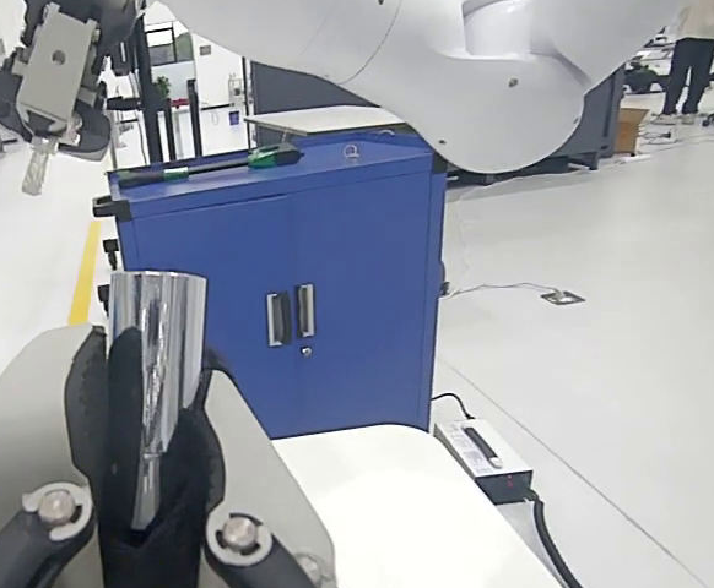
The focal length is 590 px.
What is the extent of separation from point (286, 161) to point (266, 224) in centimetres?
18.7

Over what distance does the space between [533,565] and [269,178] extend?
816 millimetres

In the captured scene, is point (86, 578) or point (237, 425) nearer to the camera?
point (86, 578)

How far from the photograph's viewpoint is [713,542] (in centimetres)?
146.7

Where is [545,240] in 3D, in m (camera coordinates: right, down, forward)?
(0.947, -0.261, 3.597)

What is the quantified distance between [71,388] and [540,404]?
204.8 centimetres

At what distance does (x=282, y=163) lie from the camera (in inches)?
49.63

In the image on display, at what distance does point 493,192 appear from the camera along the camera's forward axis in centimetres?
471.0

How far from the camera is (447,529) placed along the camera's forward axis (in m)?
0.531

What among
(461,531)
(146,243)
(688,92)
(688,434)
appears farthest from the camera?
(688,92)

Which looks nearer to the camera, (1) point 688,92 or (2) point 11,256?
(2) point 11,256

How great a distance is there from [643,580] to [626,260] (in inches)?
83.66

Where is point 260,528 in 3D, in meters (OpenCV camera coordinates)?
(-0.013, 0.035, 0.085)

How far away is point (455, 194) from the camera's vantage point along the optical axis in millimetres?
4846

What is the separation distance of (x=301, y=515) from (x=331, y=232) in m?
1.115

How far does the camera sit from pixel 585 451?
1.796m

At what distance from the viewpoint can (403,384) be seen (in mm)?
1362

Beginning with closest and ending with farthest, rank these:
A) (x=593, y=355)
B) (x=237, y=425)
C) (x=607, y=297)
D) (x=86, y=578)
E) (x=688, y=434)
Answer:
(x=86, y=578) → (x=237, y=425) → (x=688, y=434) → (x=593, y=355) → (x=607, y=297)

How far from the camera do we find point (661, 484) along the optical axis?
65.27 inches

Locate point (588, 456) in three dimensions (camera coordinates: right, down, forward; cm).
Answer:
(60.7, 44.0, 177.5)

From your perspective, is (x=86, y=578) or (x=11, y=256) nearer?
(x=86, y=578)

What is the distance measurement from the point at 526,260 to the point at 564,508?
191.3 cm

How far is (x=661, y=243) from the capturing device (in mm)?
3437
